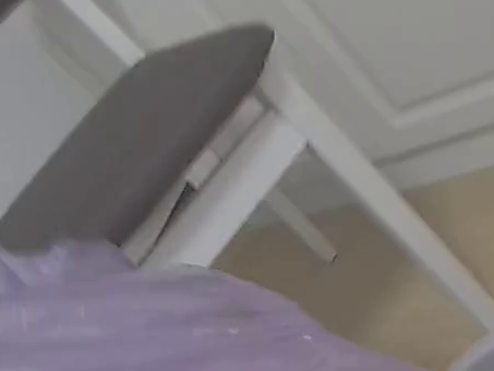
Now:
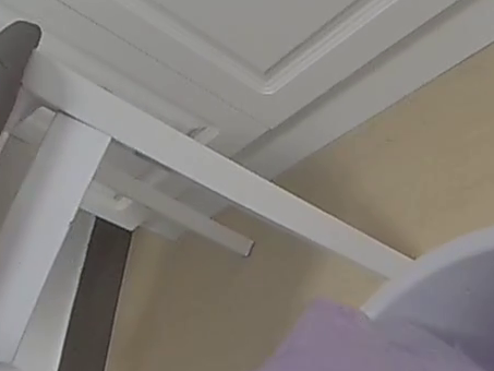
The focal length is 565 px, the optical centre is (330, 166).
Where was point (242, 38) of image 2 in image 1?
[392, 72]
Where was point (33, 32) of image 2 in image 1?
[269, 34]
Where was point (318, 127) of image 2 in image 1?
[432, 165]
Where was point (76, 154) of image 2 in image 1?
[276, 146]
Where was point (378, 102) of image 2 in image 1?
[489, 158]
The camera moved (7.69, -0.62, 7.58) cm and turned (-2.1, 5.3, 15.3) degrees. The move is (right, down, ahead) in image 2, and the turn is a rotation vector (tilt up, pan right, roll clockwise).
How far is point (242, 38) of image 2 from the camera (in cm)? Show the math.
Match in image 1: (392, 72)
Lens distortion: small
Without the rotation = (392, 72) rotated by (2.1, -5.3, -15.3) degrees = (311, 45)
Shift in x = 311 - 242 = 69 px
Pixels from centre = 311 - 330 = -19 px
Depth = (focal length * move right - pixels from centre * move ahead) / shift = (565 * 7.69 - (-19) * 7.58) / 69 = (4344.85 - (-144.02)) / 69 = 4488.87 / 69 = 65.1 cm
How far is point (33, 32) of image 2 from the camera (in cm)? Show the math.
Match in image 1: (269, 34)
Lens distortion: too large to triangulate
Depth ~ 31.9 cm
